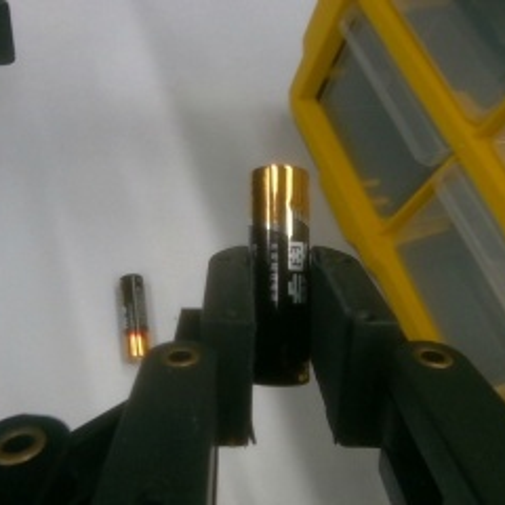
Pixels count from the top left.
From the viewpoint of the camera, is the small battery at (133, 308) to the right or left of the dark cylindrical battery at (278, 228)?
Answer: left
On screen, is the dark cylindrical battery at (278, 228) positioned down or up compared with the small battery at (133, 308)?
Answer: up
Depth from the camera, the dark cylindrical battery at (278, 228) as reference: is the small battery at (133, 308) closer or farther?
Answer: farther
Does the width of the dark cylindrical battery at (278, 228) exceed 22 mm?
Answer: No.
